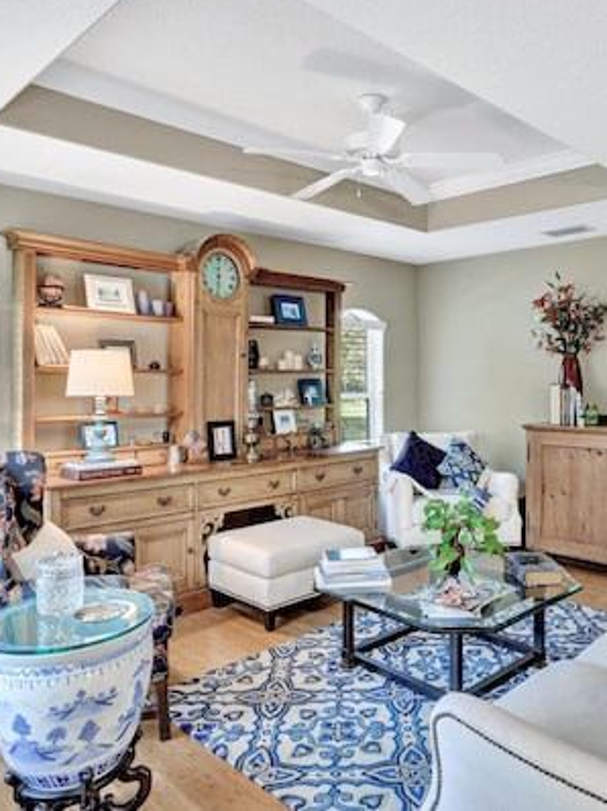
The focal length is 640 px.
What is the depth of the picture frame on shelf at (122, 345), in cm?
410.5
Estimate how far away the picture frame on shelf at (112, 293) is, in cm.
395.3
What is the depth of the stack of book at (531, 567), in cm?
288.7
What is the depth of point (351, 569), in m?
2.920
